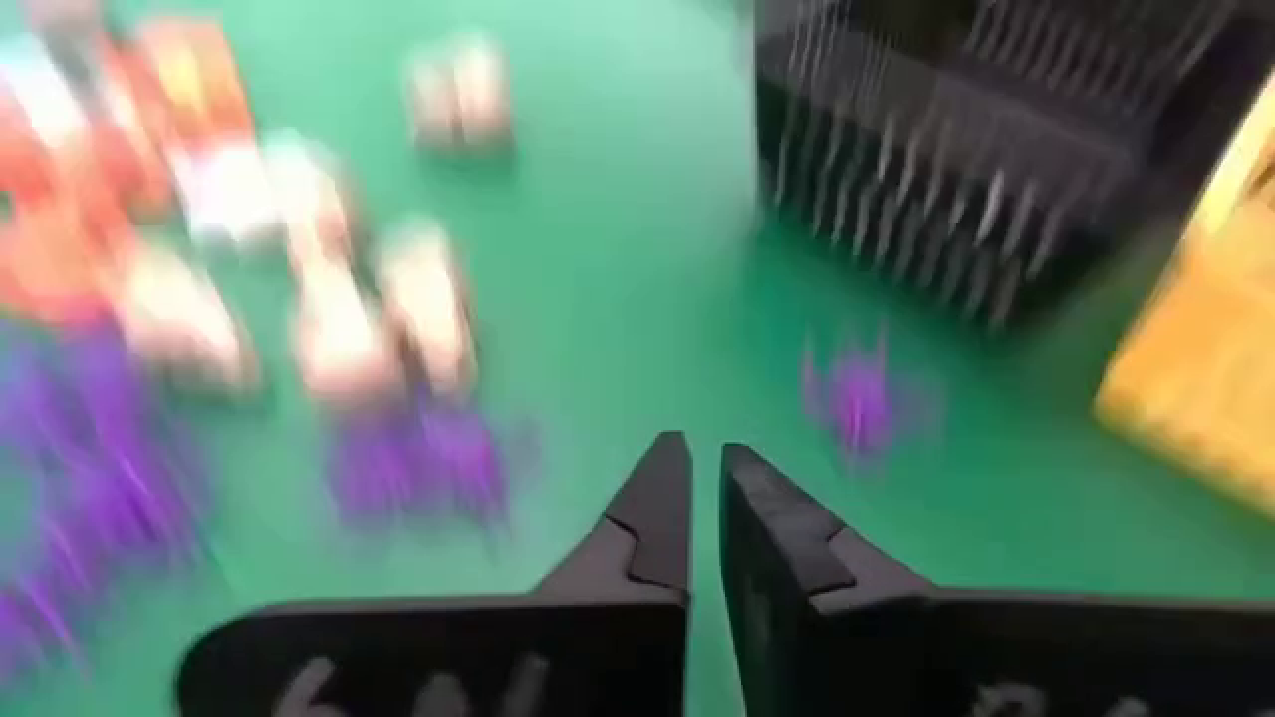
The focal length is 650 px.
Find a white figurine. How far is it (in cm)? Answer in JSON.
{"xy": [423, 285], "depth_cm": 17.2}
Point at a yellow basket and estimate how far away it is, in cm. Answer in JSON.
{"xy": [1188, 381], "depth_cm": 14.4}
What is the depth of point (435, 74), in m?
0.24
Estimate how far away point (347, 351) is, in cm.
15.5
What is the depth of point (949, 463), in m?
0.15
